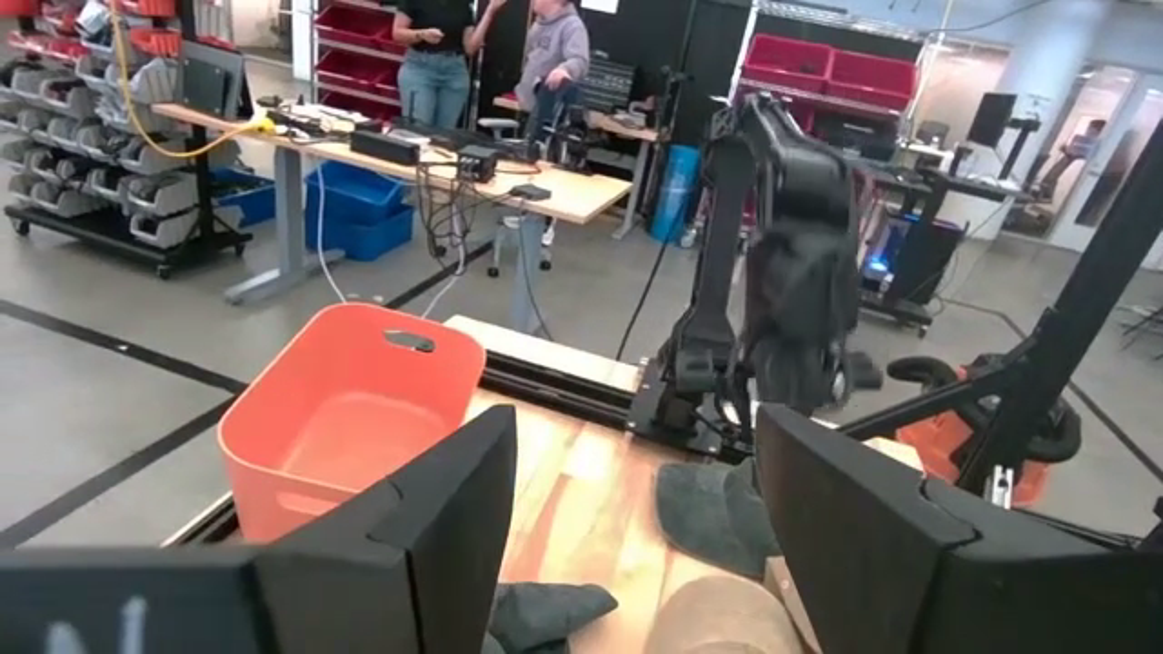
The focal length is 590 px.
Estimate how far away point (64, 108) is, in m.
2.521
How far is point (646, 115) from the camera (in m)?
4.826
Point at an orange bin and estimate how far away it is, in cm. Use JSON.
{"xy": [357, 400], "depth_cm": 69.4}
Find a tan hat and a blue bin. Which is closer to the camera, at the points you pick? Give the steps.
Tan hat: pixel (720, 618), depth ≈ 49.7 cm
Blue bin: pixel (251, 200), depth ≈ 332.5 cm
Compare the depths: 49.7 < 332.5
Closer: tan hat
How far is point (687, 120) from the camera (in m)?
4.815
